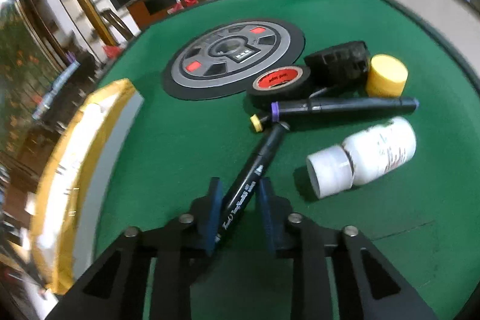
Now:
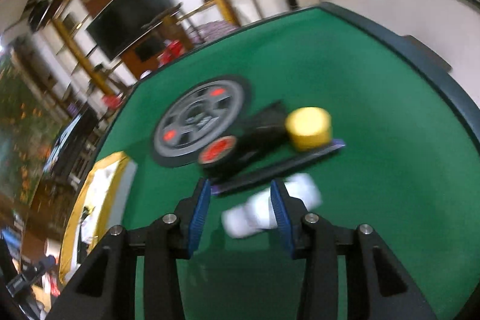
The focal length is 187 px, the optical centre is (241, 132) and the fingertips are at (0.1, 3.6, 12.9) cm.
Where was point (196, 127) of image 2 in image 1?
[231, 59]
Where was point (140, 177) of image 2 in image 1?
[147, 113]
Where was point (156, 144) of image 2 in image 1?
[174, 74]
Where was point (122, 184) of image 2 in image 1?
[121, 119]
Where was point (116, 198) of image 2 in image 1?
[112, 134]
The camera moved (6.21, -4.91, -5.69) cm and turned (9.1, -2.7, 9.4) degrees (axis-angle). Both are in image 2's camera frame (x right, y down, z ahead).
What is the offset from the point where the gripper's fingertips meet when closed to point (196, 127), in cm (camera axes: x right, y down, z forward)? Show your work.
Same point in image 1: (231, 59)
Lens distortion: small
Corrected for the turn = (231, 59) rotated by (-9.1, 2.7, -9.4) degrees = (231, 93)
Shift in x = 231 - 196 = 35 px
Pixels from centre = 231 - 241 = -10 px
Depth = (focal length · move right - pixels from centre · move ahead) / shift = (187 · 6.21 - (-10) · (-5.69)) / 35 = (1161.27 - 56.9) / 35 = 1104.37 / 35 = 31.6 cm
Right of the camera ≈ -7.7 cm
Down from the camera ≈ -0.9 cm
Offset = (right, down, depth) - fingertips = (-7.7, -0.9, 31.6) - (0.1, 3.6, 12.9) = (-7.8, -4.5, 18.7) cm
Would the fingertips close on that exact spot? no
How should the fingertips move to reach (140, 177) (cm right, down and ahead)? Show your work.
Same point in image 1: (147, 113)
Lens distortion: too large to triangulate
Depth ≈ 29.1 cm
Right of the camera ≈ -17.9 cm
Down from the camera ≈ 8.0 cm
Offset = (right, down, depth) - fingertips = (-17.9, 8.0, 29.1) - (0.1, 3.6, 12.9) = (-18.0, 4.4, 16.2) cm
Would the fingertips close on that exact spot? no
